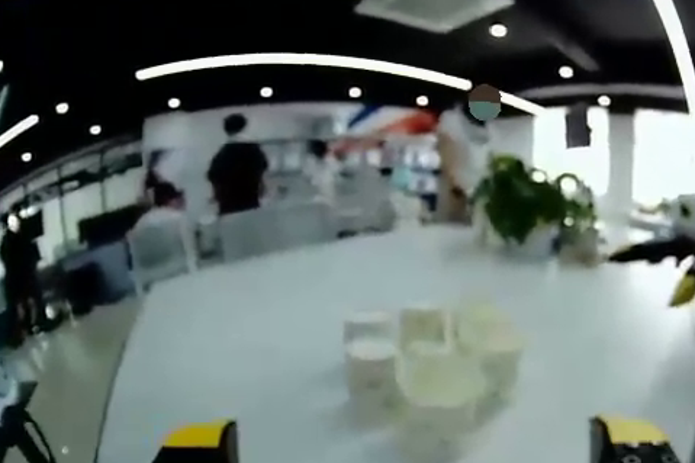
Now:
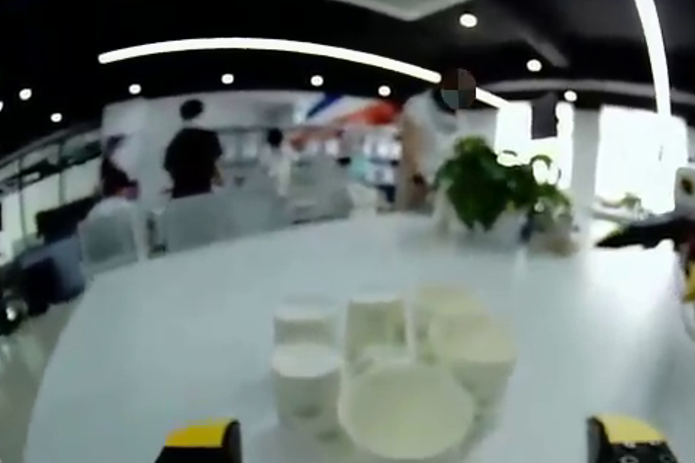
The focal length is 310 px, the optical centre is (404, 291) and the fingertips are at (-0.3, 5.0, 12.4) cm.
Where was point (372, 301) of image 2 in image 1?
[420, 308]
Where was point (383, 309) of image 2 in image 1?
[429, 316]
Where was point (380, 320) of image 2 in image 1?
[427, 323]
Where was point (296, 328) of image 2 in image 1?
[362, 328]
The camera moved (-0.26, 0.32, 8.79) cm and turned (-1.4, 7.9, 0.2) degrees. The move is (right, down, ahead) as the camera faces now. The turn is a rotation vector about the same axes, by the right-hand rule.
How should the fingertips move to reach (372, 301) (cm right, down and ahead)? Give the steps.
In image 1: (420, 308)
Lens distortion: small
Without the rotation = (420, 308) rotated by (1.4, -7.9, -0.2) degrees = (377, 300)
Disparity in x = 377 - 372 = 5 px, too small to triangulate
Depth by eye ≈ 29.2 cm
Right of the camera = (x - centre x) · depth / focal length = (372 - 404) · 29.2 / 310 = -3.0 cm
Down from the camera = (y - centre y) · depth / focal length = (301 - 291) · 29.2 / 310 = 0.9 cm
Offset = (right, down, depth) - fingertips = (-3.0, 0.9, 29.2) - (-0.3, 5.0, 12.4) = (-2.7, -4.1, 16.8) cm
Between the fingers? no
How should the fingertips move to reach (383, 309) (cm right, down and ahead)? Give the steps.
In image 1: (429, 316)
Lens distortion: small
Without the rotation = (429, 316) rotated by (1.4, -7.9, -0.2) degrees = (386, 308)
Disparity in x = 386 - 383 = 3 px, too small to triangulate
Depth by eye ≈ 29.1 cm
Right of the camera = (x - centre x) · depth / focal length = (383 - 404) · 29.1 / 310 = -2.0 cm
Down from the camera = (y - centre y) · depth / focal length = (309 - 291) · 29.1 / 310 = 1.7 cm
Offset = (right, down, depth) - fingertips = (-2.0, 1.7, 29.1) - (-0.3, 5.0, 12.4) = (-1.7, -3.3, 16.7) cm
Between the fingers? no
